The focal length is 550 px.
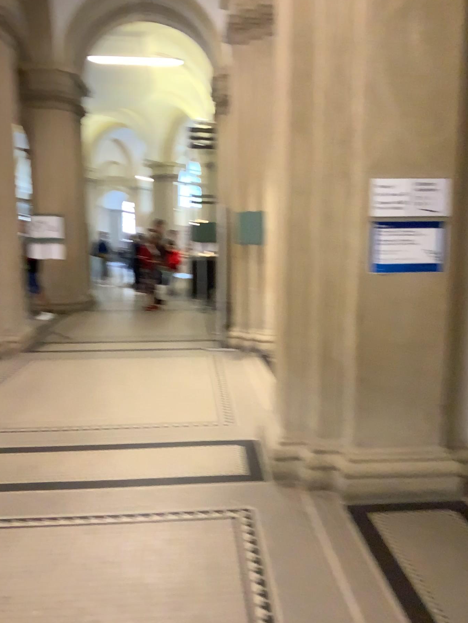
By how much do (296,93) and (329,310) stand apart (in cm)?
128

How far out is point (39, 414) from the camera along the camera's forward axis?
15.0 feet

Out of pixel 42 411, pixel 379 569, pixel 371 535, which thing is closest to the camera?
pixel 379 569

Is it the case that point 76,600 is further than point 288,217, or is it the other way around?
point 288,217

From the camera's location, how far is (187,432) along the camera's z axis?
4.31 metres

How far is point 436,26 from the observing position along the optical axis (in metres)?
2.90

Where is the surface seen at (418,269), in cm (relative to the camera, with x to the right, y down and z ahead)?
(103, -23, 306)

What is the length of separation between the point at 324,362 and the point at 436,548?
1.14 meters

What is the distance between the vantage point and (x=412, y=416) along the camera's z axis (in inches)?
126

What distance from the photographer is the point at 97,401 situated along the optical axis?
485 centimetres

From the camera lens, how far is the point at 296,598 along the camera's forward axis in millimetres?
2304

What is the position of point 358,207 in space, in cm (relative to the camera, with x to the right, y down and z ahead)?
(69, -57, 304)

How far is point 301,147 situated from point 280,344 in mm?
1198

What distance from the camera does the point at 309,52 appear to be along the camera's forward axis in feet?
10.3

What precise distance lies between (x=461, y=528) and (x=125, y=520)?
177 cm

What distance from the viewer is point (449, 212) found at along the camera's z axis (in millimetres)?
3067

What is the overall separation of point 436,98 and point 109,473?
9.65 feet

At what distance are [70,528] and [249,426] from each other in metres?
1.81

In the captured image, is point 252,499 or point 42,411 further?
point 42,411

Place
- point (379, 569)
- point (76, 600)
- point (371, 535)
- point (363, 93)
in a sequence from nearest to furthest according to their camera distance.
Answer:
point (76, 600) < point (379, 569) < point (371, 535) < point (363, 93)

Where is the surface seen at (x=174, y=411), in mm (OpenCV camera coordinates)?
(-502, 848, 4666)

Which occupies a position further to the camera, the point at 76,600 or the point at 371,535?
the point at 371,535

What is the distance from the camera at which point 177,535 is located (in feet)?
9.16
